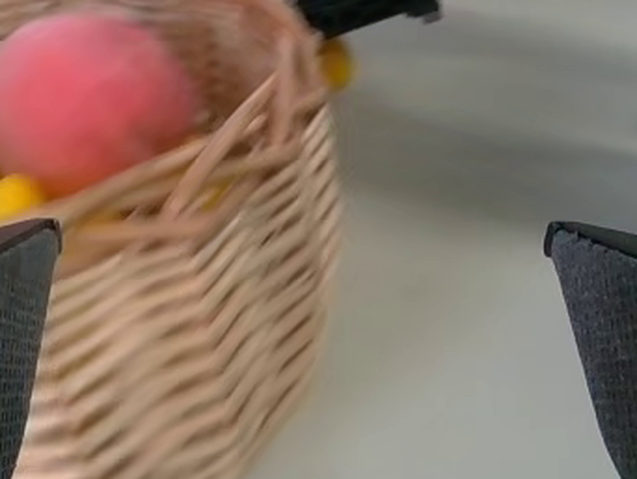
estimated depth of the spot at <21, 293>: 3.4 in
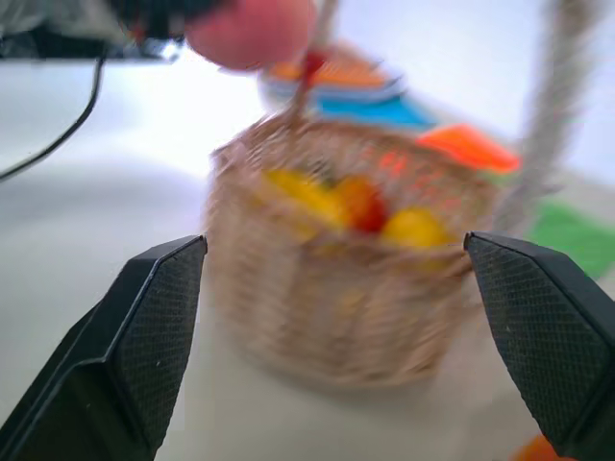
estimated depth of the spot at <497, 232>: 6.4 in
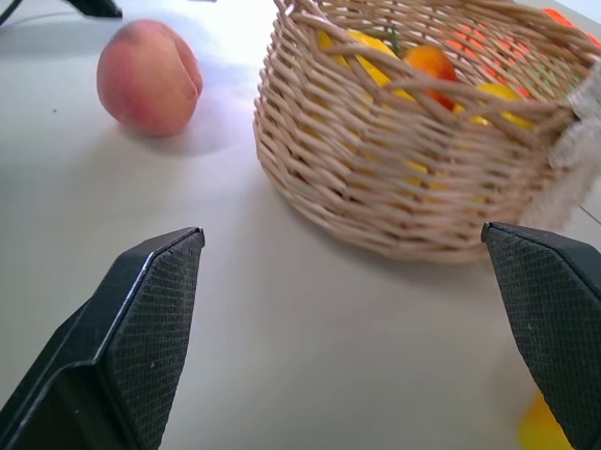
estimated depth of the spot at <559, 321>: 2.8 in
